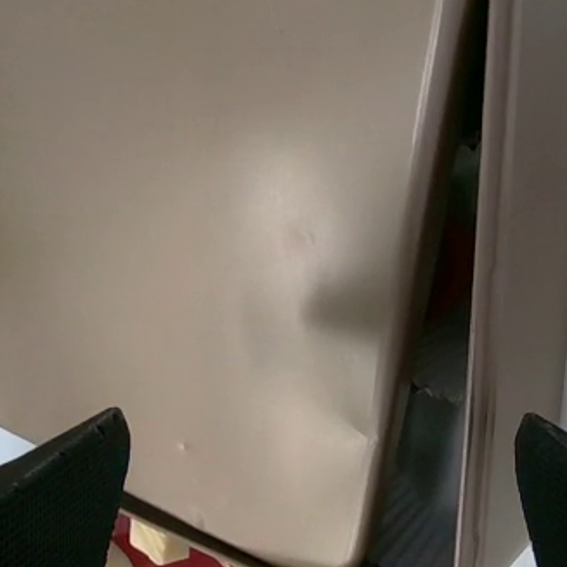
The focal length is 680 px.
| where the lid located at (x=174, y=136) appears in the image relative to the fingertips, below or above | above |
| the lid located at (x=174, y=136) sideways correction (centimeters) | 3.7 to the left |
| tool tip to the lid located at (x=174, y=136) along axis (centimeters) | 6.8 |
